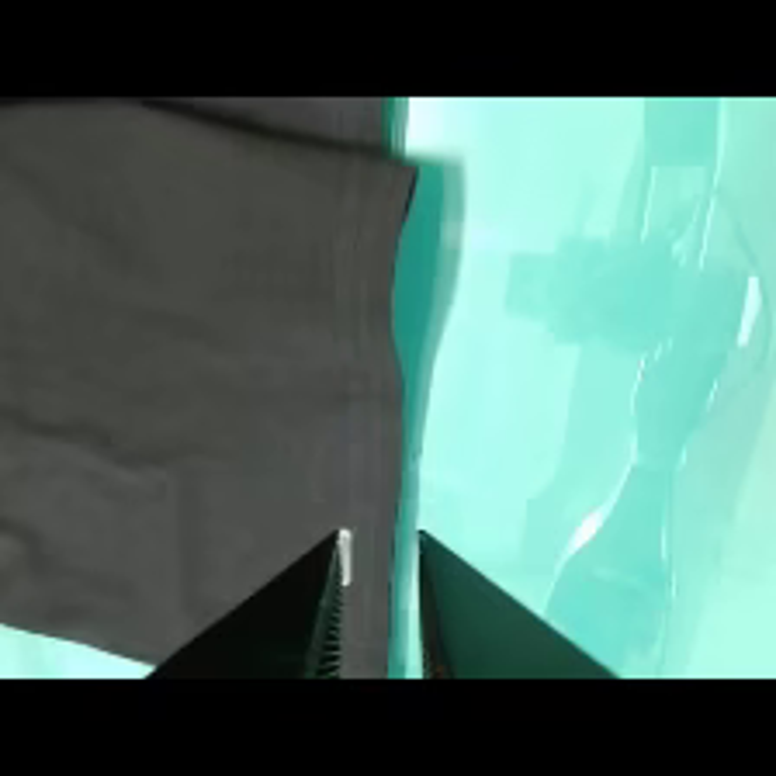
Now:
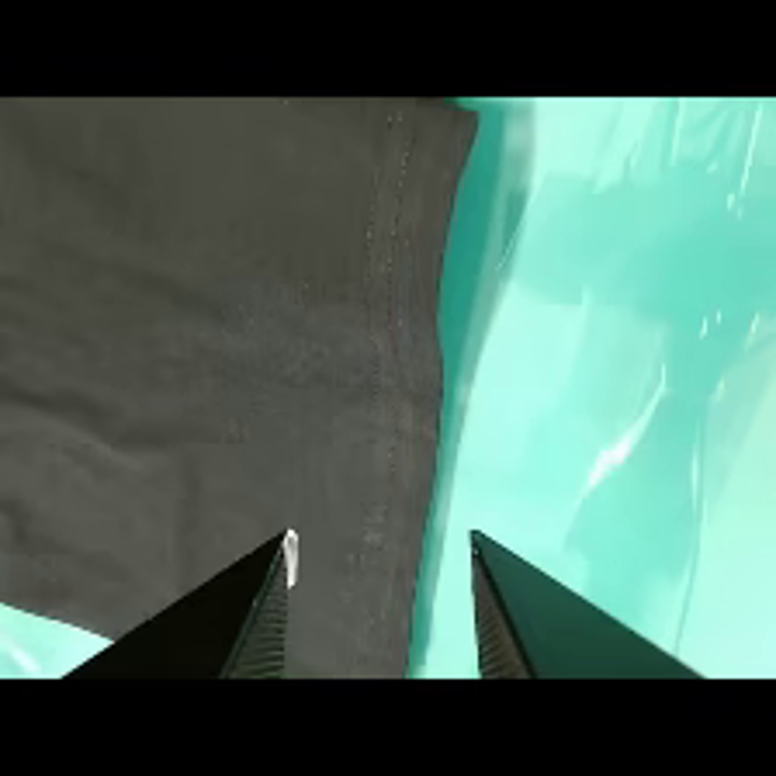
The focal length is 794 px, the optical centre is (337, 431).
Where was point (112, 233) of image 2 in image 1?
[117, 276]
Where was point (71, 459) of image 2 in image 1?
[79, 484]
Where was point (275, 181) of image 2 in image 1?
[254, 223]
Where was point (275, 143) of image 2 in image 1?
[253, 191]
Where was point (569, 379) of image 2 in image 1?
[510, 376]
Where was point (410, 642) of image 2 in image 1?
[389, 640]
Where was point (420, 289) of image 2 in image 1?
[378, 304]
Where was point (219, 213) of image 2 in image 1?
[208, 252]
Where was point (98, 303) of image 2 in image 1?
[105, 338]
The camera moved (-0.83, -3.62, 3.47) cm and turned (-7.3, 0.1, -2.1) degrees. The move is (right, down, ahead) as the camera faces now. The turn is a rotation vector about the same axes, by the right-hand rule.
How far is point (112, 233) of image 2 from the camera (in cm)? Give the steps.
In image 1: (117, 276)
Lens distortion: small
Corrected for the turn = (117, 276) rotated by (7.3, -0.1, 2.1) degrees = (116, 159)
Disparity in y = 159 - 233 = -74 px
Pixels from centre = 159 - 431 = -272 px
Depth = (focal length * move down - pixels from centre * move ahead) / disparity = (794 * (-3.62) - (-272) * 3.47) / (-74) = (-2874.28 - (-943.84)) / (-74) = -1930.44 / (-74) = 26.1 cm
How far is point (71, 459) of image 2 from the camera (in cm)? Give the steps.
In image 1: (79, 484)
Lens distortion: small
Corrected for the turn = (79, 484) rotated by (7.3, -0.1, 2.1) degrees = (77, 373)
Disparity in y = 373 - 459 = -86 px
Pixels from centre = 373 - 431 = -58 px
Depth = (focal length * move down - pixels from centre * move ahead) / disparity = (794 * (-3.62) - (-58) * 3.47) / (-86) = (-2874.28 - (-201.26)) / (-86) = -2673.02 / (-86) = 31.1 cm
